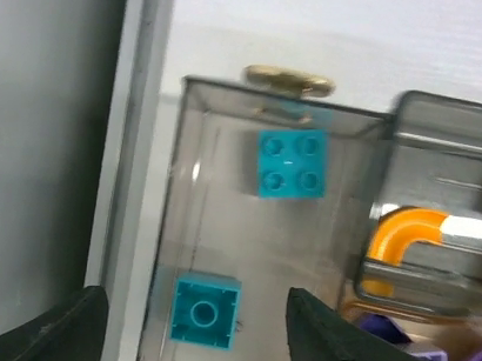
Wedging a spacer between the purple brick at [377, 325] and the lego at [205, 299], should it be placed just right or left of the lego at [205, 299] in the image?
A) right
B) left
A
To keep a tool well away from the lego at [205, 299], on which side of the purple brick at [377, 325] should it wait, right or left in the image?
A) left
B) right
B
